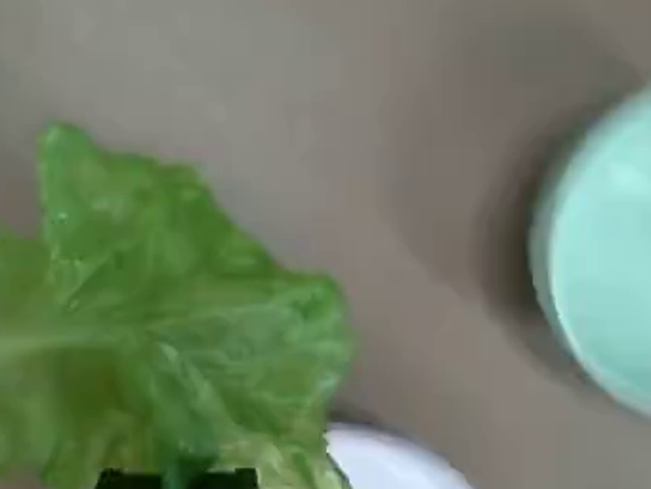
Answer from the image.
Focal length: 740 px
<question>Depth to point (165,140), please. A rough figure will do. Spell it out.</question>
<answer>thirty centimetres</answer>
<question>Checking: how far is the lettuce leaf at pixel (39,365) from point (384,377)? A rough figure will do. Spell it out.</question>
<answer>twenty-one centimetres</answer>
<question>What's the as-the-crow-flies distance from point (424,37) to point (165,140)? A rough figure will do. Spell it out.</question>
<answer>eleven centimetres</answer>
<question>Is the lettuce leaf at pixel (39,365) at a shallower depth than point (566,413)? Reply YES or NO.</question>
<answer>YES</answer>
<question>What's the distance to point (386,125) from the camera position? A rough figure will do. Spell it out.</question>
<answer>thirty-two centimetres</answer>
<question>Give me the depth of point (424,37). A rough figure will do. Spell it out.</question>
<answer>thirty-two centimetres</answer>
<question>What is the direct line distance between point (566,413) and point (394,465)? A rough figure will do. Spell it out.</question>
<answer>eight centimetres</answer>
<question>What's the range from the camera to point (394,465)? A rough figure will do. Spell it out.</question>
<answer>thirty-three centimetres</answer>
